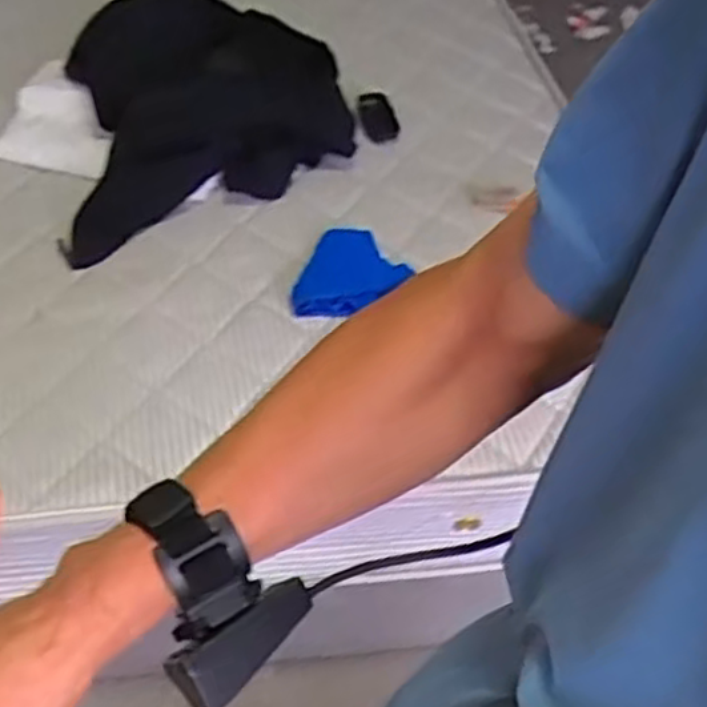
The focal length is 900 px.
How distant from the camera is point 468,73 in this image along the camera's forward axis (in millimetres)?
1669

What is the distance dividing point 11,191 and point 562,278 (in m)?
1.196

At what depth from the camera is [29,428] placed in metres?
1.062

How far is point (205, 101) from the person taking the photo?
1.277 meters

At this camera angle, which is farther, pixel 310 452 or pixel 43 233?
pixel 43 233

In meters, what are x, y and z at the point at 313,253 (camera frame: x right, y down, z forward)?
(-0.060, -0.141, 1.292)

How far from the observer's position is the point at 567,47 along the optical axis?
8.413 feet

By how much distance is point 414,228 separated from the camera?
136.8 centimetres

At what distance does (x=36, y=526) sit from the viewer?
3.257 ft

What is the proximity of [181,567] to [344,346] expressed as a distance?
118 mm

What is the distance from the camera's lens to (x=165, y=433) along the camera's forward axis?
1.086 metres

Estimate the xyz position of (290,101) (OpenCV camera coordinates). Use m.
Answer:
(-0.102, -0.391, 1.423)

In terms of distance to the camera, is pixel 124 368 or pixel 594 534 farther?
pixel 124 368

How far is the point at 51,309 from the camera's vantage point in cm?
119.5

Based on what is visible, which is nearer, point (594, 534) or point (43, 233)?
point (594, 534)

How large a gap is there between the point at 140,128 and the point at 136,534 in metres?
0.935

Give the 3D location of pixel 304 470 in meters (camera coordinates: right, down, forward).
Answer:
(-0.022, 0.051, 0.385)

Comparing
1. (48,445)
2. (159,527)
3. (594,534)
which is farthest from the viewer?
(48,445)

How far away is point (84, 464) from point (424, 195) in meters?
0.677

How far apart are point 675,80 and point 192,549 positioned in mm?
240

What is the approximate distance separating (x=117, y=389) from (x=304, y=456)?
2.562 feet

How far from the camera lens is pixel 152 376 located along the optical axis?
44.72 inches

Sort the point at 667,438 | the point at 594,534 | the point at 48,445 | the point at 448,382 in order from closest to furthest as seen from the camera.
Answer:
the point at 667,438 < the point at 594,534 < the point at 448,382 < the point at 48,445
